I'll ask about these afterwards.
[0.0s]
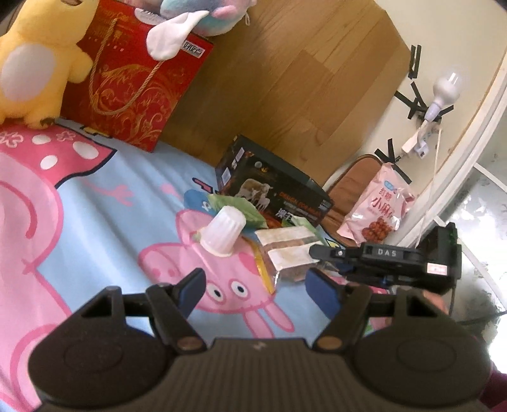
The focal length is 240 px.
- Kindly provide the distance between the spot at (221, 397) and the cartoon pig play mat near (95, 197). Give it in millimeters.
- roughly 217 millimetres
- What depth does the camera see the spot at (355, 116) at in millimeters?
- roughly 482 millimetres
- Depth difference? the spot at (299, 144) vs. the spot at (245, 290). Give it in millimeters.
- roughly 282 millimetres
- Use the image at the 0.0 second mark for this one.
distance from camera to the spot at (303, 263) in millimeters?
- roughly 272 millimetres
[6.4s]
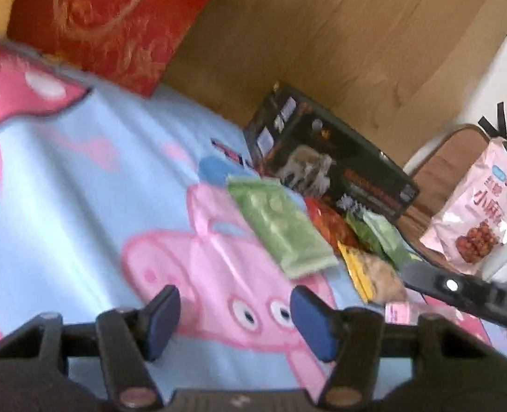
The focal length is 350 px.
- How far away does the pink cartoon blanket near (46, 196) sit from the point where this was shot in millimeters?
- roughly 150 millimetres
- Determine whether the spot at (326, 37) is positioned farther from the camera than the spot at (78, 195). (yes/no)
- yes
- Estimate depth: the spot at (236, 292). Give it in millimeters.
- roughly 192 millimetres
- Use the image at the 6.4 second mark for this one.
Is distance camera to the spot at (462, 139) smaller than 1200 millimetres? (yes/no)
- yes
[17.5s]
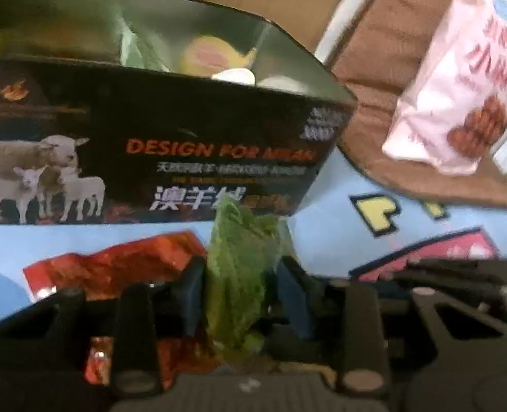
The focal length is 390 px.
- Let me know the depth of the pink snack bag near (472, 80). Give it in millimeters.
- roughly 303 millimetres
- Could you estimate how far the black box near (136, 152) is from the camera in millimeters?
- roughly 152 millimetres
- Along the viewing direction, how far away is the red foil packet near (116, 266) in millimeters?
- roughly 158 millimetres
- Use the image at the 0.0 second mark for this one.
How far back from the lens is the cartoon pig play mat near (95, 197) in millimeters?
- roughly 186 millimetres
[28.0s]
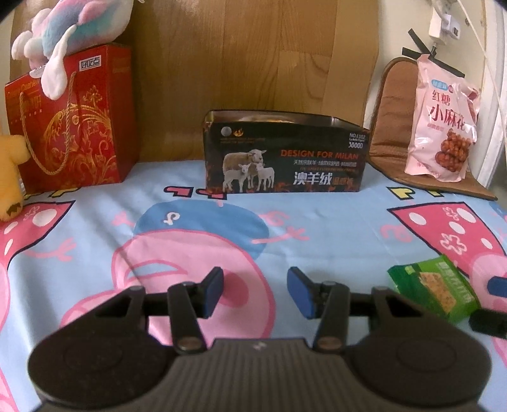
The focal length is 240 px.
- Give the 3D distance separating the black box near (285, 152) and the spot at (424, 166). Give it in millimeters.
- roughly 302 millimetres
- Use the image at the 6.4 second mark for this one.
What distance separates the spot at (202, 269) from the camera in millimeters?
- roughly 190 millimetres
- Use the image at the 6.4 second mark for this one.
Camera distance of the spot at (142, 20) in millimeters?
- roughly 286 millimetres
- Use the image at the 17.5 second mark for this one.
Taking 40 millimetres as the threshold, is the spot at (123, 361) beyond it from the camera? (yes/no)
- yes
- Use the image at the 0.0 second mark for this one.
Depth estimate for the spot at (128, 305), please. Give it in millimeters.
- roughly 79 millimetres
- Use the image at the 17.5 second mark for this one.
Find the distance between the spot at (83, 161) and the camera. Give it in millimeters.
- roughly 143 millimetres
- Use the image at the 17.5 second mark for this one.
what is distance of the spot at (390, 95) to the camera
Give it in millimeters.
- roughly 405 millimetres
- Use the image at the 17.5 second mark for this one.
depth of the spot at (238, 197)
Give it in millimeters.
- roughly 201 millimetres
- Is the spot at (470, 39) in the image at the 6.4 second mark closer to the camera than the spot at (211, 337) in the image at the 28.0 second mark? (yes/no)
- no
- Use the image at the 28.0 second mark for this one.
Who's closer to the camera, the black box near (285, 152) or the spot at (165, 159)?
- the black box near (285, 152)
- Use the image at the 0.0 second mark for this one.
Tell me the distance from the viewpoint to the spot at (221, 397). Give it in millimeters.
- roughly 40 millimetres
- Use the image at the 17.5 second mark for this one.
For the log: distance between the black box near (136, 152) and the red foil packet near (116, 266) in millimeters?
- roughly 50 millimetres
